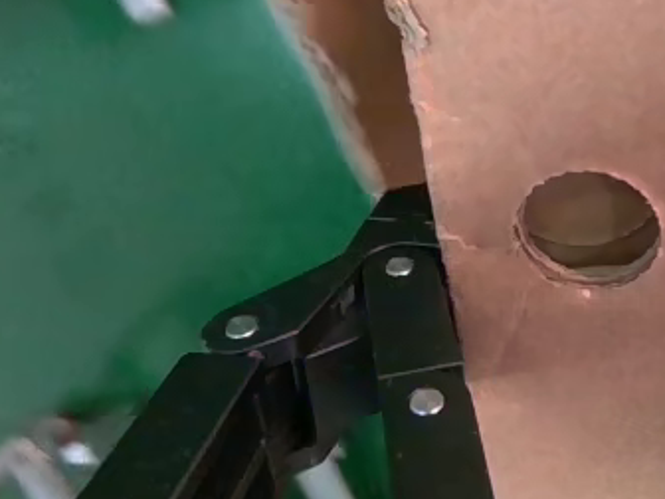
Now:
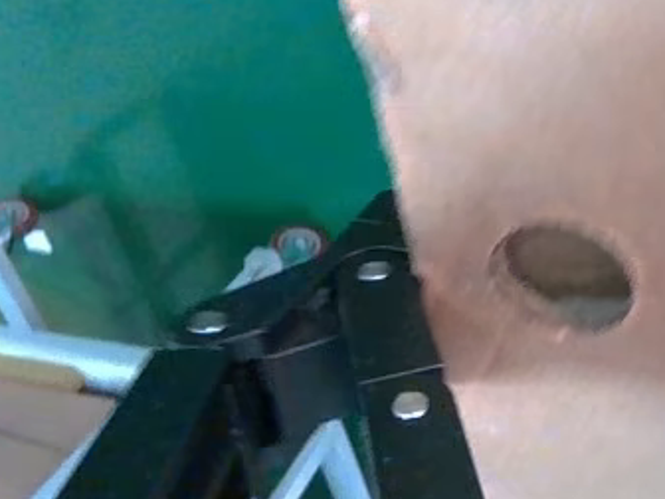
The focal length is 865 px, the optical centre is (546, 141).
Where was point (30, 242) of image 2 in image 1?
[71, 456]
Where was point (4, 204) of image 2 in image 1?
[45, 423]
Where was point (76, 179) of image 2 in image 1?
[108, 390]
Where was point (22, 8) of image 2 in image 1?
[47, 238]
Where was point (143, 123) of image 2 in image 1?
[160, 318]
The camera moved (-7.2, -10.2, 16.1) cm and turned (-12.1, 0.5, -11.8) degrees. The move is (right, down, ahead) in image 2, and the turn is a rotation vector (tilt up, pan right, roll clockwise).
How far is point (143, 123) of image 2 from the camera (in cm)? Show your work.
Match in image 1: (160, 318)
Lens distortion: small
Corrected for the turn = (160, 318) rotated by (12.1, -0.5, 11.8) degrees = (146, 52)
Parallax in y = 52 − 123 = -71 px
Pixels from centre = 52 − 141 = -89 px
Depth = (focal length × move down − pixels from centre × move ahead) / parallax = (865 × (-10.2) − (-89) × 16.1) / (-71) = (-8823 − (-1432.9)) / (-71) = -7390.1 / (-71) = 104.1 cm
